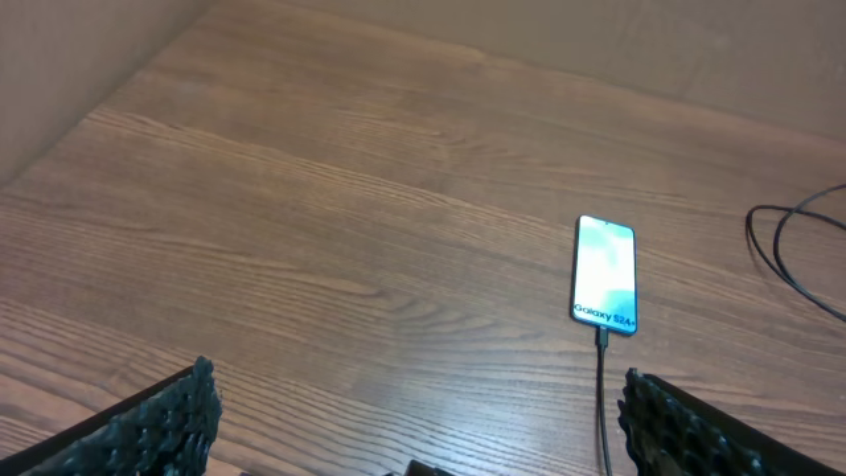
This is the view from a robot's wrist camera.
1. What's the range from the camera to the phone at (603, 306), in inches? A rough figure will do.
20 inches.
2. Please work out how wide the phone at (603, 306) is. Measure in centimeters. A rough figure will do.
8 centimeters.
